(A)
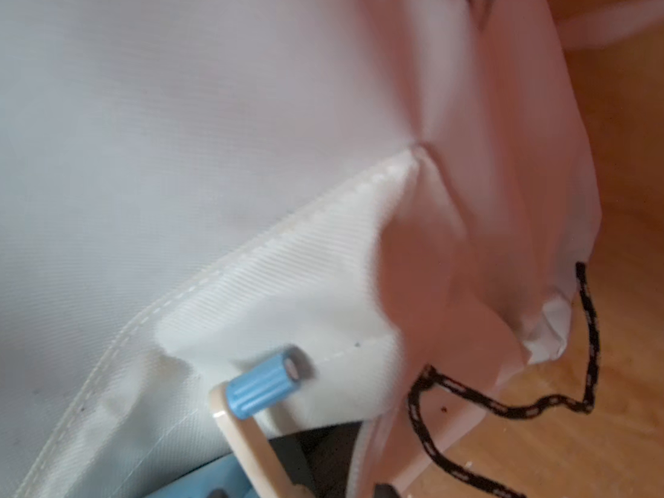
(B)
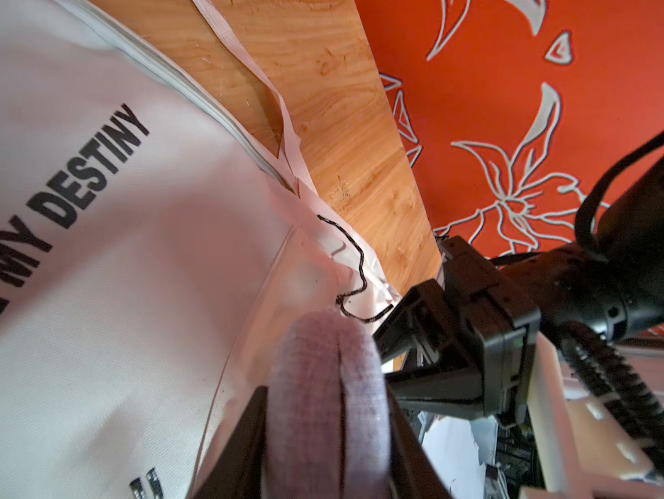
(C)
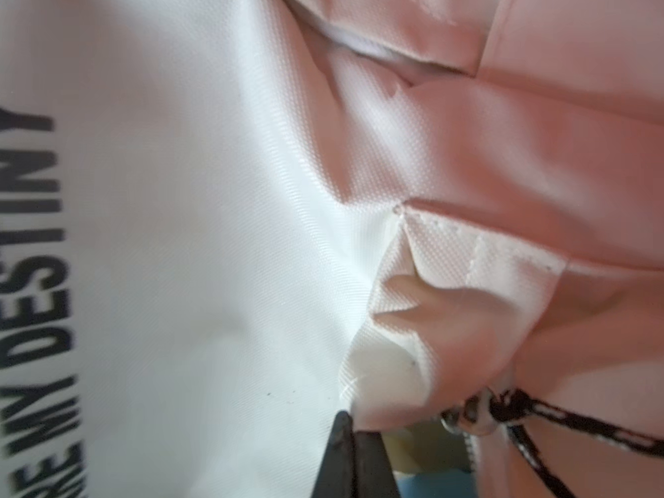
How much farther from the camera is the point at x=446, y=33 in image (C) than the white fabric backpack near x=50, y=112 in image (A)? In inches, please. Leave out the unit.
0.9
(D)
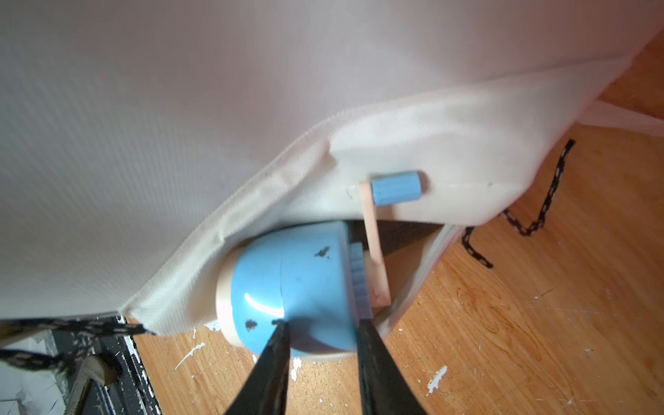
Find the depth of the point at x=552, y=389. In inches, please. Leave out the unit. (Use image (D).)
8.0
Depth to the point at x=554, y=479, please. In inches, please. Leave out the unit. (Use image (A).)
8.8
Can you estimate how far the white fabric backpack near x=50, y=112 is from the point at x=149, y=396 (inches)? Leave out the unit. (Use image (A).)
2.7
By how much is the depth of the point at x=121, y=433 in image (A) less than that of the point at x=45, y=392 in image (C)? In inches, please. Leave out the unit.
1.7
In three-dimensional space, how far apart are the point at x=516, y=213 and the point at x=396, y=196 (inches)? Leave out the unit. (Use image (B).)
11.3
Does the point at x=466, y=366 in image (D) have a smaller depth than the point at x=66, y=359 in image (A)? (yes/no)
No.
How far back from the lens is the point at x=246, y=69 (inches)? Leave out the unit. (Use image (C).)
3.8
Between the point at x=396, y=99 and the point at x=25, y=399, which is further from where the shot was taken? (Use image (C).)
point at x=25, y=399
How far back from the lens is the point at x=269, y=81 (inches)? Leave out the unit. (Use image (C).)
3.6
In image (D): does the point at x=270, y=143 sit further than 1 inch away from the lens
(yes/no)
Yes.
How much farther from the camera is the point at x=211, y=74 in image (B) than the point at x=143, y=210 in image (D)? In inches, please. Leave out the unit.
7.2
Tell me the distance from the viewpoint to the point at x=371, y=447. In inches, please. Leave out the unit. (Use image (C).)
3.1
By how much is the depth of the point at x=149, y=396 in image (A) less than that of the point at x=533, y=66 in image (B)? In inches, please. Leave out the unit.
14.8
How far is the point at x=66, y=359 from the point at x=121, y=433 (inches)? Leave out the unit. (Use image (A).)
1.0
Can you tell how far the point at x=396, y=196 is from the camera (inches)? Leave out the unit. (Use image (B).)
20.3
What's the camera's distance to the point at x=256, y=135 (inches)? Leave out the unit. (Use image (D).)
2.6
